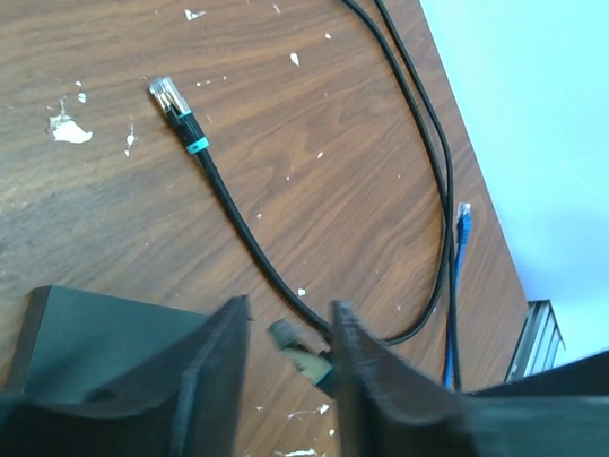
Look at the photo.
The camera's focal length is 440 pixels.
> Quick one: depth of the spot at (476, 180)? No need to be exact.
It's 22 inches away.
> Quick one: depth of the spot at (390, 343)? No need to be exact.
It's 15 inches away.
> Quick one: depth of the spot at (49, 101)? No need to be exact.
It's 8 inches away.
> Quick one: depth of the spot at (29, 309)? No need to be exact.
It's 7 inches away.
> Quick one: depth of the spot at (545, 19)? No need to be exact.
It's 20 inches away.
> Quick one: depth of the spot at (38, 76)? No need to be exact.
It's 8 inches away.
